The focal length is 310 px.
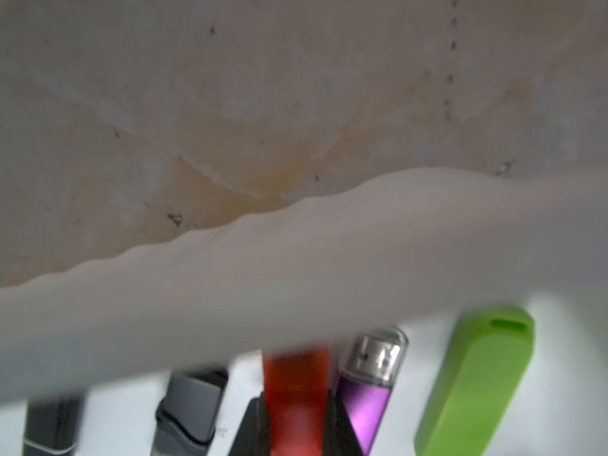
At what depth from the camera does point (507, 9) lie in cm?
7.4

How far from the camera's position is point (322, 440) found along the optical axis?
0.072 meters

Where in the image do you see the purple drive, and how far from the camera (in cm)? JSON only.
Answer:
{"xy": [366, 405], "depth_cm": 9.6}

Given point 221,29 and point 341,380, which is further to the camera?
point 341,380

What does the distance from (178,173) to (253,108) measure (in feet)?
0.086

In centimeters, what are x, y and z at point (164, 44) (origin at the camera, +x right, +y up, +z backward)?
(-3.4, 4.1, -7.5)

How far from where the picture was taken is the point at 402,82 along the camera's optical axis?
0.078 metres

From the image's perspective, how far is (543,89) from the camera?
0.261 ft

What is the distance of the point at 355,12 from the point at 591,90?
0.193 ft

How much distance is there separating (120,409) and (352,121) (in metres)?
0.122

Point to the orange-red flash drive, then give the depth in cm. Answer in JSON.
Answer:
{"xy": [297, 440], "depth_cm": 7.9}

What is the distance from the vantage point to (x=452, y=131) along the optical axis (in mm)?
82

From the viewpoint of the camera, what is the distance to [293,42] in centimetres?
7.6

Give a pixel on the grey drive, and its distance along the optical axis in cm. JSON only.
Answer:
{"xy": [188, 428], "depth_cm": 10.3}

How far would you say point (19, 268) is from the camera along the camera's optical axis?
93mm

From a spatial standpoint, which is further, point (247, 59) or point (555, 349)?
point (555, 349)

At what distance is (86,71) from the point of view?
0.077m

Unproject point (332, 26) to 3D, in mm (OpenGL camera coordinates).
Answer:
(6, 43, -75)

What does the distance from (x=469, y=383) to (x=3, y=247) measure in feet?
0.480
